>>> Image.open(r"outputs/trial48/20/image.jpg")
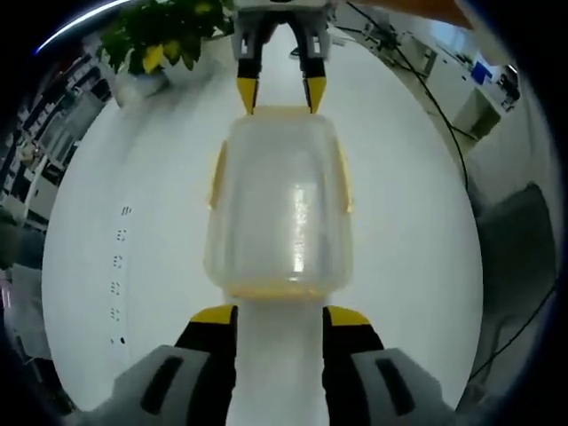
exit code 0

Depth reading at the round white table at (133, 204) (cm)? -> 23.7 cm.
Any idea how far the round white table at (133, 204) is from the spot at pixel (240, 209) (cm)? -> 19.6 cm.
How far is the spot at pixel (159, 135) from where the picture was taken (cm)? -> 28.7 cm.
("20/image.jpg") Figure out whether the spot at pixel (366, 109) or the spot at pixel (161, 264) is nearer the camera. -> The spot at pixel (161, 264).
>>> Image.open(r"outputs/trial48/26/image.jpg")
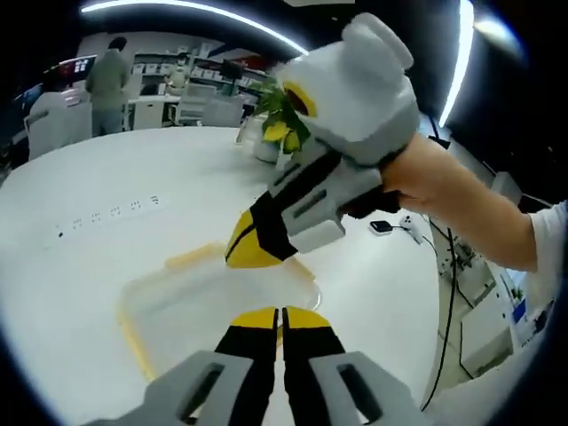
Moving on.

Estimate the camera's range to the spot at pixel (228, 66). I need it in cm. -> 285.9 cm.
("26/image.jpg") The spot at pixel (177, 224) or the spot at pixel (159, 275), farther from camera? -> The spot at pixel (177, 224).
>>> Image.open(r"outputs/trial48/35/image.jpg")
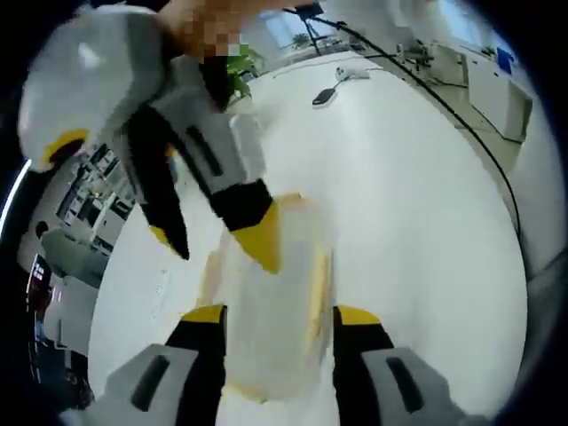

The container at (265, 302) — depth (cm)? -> 21.0 cm.
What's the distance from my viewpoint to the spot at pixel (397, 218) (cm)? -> 19.6 cm.
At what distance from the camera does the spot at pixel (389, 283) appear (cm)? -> 16.3 cm.
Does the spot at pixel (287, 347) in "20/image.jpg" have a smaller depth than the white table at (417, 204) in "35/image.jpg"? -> Yes.
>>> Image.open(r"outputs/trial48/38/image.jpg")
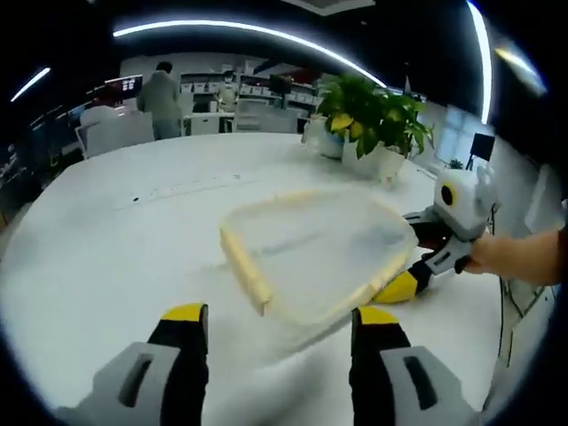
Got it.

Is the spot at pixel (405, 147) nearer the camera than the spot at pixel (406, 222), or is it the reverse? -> The spot at pixel (406, 222).
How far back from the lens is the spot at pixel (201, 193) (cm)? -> 31.2 cm.
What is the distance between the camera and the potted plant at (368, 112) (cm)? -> 38.2 cm.
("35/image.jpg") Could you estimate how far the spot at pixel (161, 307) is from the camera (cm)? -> 27.5 cm.
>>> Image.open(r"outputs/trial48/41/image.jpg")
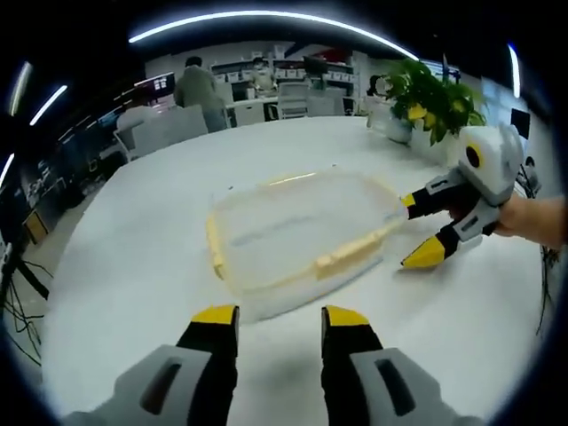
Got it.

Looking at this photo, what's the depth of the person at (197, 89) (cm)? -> 164.9 cm.
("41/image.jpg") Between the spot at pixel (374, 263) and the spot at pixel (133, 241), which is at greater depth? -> The spot at pixel (133, 241).
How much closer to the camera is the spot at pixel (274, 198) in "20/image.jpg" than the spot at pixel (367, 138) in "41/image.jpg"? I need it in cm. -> 35.4 cm.
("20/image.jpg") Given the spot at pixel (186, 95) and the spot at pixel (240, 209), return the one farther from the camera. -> The spot at pixel (186, 95).
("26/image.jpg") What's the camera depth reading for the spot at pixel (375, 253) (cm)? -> 40.6 cm.
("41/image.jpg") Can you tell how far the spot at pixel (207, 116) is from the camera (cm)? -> 192.1 cm.
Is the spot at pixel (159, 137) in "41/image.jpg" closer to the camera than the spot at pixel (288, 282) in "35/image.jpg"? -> No.
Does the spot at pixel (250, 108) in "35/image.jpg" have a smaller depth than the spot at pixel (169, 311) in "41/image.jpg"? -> No.
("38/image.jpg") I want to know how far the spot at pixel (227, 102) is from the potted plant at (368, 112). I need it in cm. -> 402.3 cm.
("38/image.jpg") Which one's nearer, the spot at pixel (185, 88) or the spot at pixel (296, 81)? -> The spot at pixel (185, 88).
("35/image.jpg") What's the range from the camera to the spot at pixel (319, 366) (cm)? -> 14.3 cm.
